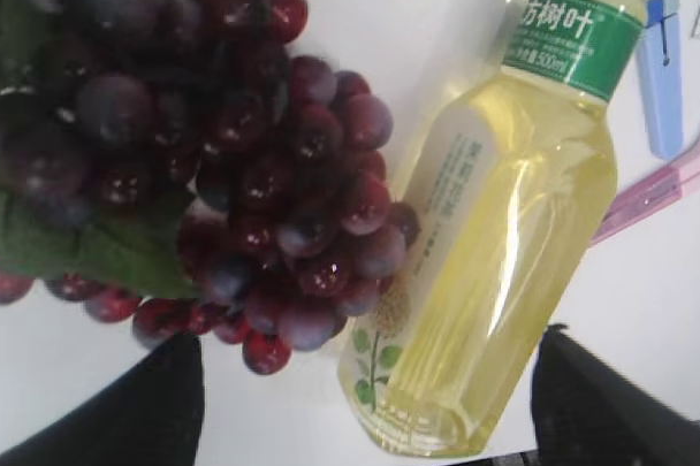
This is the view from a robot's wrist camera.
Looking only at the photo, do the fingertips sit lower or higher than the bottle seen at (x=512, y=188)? lower
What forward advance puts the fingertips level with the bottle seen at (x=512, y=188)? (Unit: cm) 8.0
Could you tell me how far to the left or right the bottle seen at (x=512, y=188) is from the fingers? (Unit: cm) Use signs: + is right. 4.9
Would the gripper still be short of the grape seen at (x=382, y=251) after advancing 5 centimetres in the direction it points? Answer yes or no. yes
